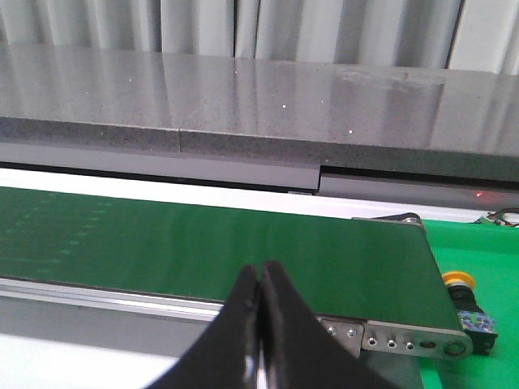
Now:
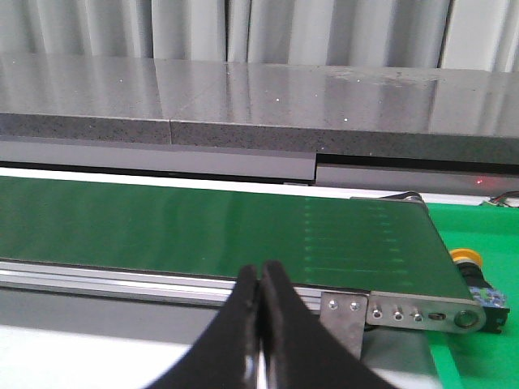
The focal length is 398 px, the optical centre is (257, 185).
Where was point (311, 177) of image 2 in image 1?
[315, 187]
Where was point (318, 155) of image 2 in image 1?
[322, 166]
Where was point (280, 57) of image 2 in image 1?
[288, 51]
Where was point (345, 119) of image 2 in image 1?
[350, 131]
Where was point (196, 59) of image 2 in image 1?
[204, 54]
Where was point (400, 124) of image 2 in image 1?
[403, 137]
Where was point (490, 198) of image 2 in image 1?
[488, 214]
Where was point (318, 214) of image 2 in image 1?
[320, 235]
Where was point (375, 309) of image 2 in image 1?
[371, 337]
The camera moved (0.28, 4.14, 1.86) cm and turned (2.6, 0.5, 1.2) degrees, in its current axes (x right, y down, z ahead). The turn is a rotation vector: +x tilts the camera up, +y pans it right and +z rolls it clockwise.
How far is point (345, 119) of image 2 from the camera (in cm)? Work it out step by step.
In image 1: (350, 131)
Lens distortion: small
With the camera's turn undone = (350, 131) rotated by (-2.6, -0.5, -1.2) degrees = (345, 147)
Shift in y = 147 - 119 = 28 px
Pixels from centre = 147 - 185 = -38 px
Depth = (focal length * move down - pixels from centre * move ahead) / shift = (398 * 4.14 - (-38) * 1.86) / 28 = (1647.72 - (-70.68)) / 28 = 1718.4 / 28 = 61.4 cm
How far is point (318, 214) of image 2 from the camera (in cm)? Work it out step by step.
In image 1: (320, 235)
Lens distortion: small
With the camera's turn undone = (320, 235) rotated by (-2.6, -0.5, -1.2) degrees = (318, 252)
Shift in y = 252 - 214 = 38 px
Pixels from centre = 252 - 185 = 67 px
Depth = (focal length * move down - pixels from centre * move ahead) / shift = (398 * 4.14 - 67 * 1.86) / 38 = (1647.72 - 124.62) / 38 = 1523.1 / 38 = 40.1 cm
